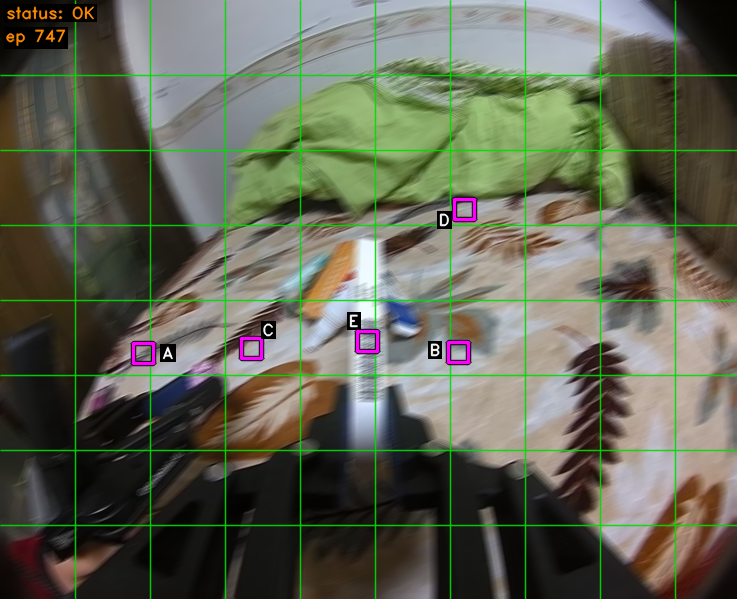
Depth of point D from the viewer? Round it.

About 47 centimetres

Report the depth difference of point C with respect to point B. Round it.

About 8 centimetres

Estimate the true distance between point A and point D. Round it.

About 64 centimetres

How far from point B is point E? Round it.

About 15 centimetres

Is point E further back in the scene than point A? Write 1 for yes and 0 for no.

0

